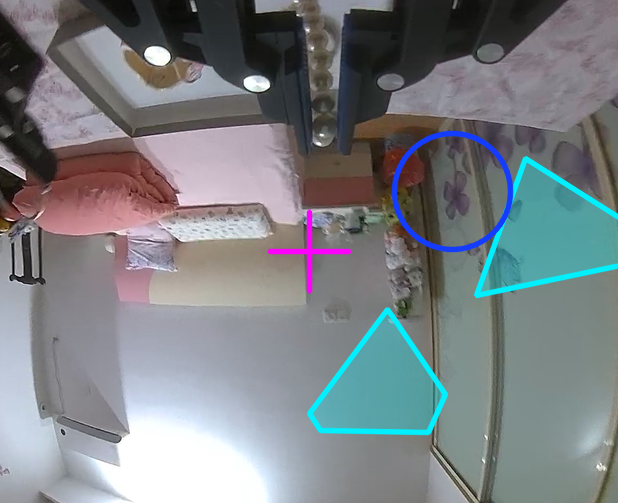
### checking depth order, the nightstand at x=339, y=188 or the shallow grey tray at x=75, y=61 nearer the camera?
the shallow grey tray

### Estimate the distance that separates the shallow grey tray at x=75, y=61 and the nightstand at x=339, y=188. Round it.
6 feet

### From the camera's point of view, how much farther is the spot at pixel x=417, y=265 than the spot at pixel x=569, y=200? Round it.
4 feet

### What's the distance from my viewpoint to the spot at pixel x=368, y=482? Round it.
7 feet

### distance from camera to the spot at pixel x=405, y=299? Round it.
7 feet

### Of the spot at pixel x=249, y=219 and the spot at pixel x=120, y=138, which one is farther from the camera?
the spot at pixel x=249, y=219

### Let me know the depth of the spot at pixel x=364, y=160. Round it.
6 feet

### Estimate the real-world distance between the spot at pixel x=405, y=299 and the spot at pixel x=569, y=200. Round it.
4 feet

